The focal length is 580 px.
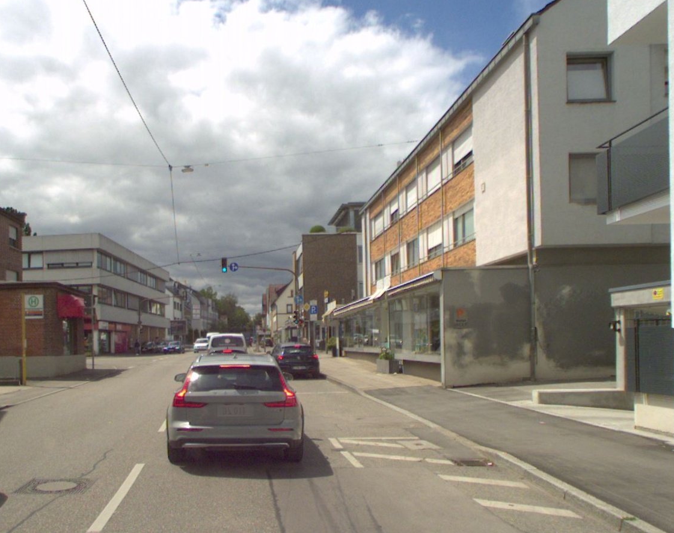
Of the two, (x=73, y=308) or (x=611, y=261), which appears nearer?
(x=611, y=261)

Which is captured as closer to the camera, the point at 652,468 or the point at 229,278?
the point at 652,468

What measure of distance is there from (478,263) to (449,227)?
379 cm

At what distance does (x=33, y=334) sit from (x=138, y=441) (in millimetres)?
18097

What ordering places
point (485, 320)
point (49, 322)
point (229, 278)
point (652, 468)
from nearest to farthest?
point (652, 468) → point (485, 320) → point (49, 322) → point (229, 278)

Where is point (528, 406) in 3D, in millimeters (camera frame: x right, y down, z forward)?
(3926, 2960, 12948)

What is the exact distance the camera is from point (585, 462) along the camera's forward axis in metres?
7.40

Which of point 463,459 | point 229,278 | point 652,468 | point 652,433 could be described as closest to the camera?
point 652,468

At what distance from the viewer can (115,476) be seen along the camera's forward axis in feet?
21.0

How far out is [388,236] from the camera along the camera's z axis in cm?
3509

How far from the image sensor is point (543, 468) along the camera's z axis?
23.4 feet

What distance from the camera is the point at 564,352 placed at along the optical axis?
18.0 metres

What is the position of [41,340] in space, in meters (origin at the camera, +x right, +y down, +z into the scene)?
(-13.13, 3.11, 23.90)

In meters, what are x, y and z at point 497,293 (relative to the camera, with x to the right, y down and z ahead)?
(4.42, 0.86, 17.86)

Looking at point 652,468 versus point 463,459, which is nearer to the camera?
point 652,468

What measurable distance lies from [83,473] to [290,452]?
268 centimetres

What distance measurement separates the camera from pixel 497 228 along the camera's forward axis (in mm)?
20627

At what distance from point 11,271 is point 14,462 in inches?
1290

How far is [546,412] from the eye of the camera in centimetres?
1199

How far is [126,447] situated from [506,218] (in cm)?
1488

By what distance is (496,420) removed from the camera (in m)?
11.5

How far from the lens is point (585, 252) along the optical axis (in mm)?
18453

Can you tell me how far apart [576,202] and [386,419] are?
30.4 feet
